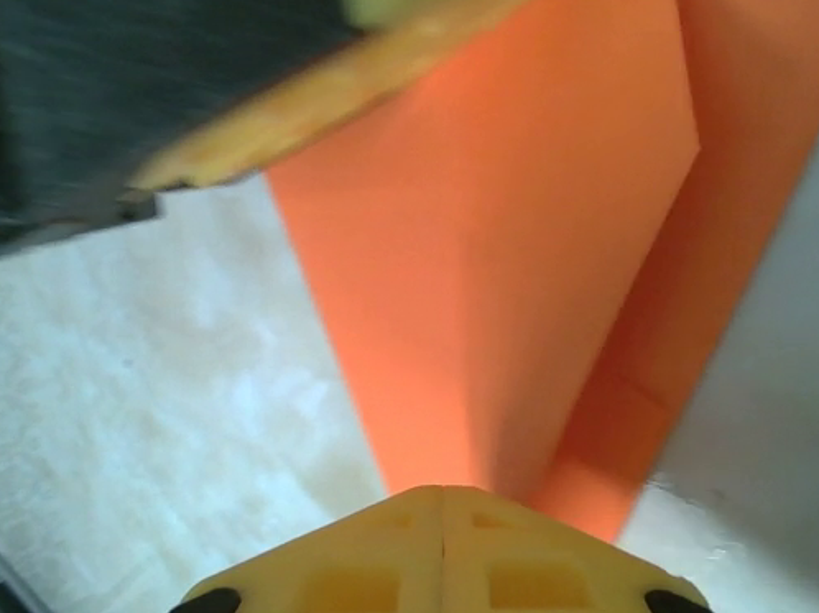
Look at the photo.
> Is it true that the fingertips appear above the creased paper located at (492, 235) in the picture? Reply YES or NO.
NO
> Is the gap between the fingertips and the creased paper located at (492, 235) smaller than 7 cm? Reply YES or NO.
YES
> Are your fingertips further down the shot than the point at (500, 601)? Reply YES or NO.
NO
